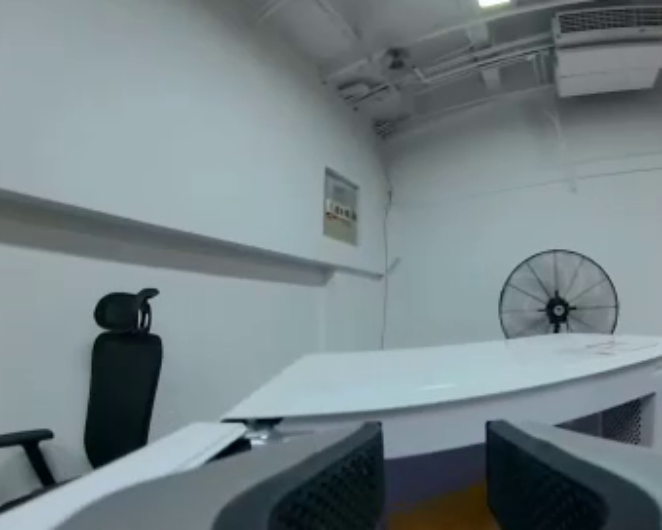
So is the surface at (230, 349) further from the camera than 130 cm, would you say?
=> yes
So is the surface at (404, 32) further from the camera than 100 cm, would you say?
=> yes
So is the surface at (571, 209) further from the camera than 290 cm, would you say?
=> no
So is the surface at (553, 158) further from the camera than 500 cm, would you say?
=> no
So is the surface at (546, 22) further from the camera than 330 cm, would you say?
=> no
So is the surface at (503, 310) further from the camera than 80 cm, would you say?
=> yes
